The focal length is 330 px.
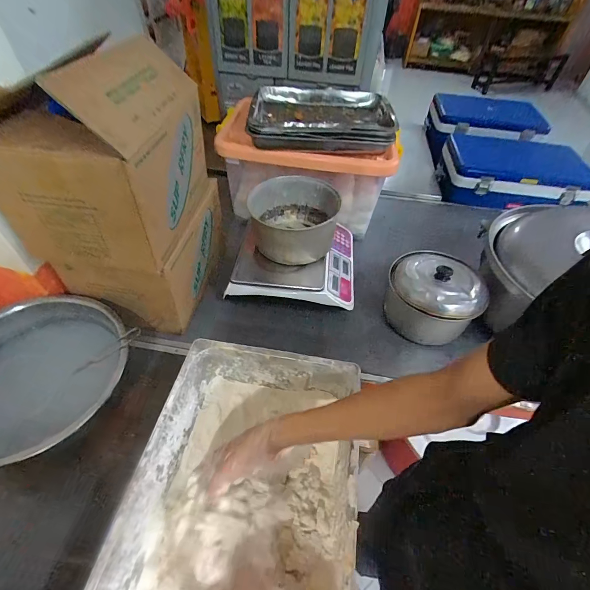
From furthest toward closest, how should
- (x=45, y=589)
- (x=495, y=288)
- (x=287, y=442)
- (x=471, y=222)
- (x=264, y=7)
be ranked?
(x=471, y=222) → (x=264, y=7) → (x=495, y=288) → (x=45, y=589) → (x=287, y=442)

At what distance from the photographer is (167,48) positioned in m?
1.410

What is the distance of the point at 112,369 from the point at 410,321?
2.414 ft

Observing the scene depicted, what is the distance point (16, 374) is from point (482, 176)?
4.904ft

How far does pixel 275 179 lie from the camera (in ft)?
2.848

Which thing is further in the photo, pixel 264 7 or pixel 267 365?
pixel 264 7

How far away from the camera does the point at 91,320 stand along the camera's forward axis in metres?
0.749

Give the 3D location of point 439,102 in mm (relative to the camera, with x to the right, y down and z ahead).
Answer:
(708, -943, 1610)

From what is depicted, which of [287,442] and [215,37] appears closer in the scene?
[287,442]

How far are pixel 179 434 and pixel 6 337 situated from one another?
40.4cm

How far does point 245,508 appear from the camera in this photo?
18.27 inches

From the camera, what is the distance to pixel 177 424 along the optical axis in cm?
61.2

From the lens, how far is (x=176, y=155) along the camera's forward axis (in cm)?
62.9

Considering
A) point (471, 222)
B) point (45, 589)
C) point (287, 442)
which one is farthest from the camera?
point (471, 222)

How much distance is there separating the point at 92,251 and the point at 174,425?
1.198 feet

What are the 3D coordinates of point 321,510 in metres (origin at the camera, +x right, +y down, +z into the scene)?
(0.044, 0.354, 0.542)

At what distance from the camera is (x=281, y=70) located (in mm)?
1022

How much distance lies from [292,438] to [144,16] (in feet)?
4.751

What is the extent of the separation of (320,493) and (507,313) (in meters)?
0.602

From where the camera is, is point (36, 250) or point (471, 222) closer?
point (36, 250)

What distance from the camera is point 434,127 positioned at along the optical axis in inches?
60.94

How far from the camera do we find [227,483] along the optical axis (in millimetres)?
465

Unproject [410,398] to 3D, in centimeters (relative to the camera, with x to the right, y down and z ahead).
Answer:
(15.0, 13.5, 42.8)
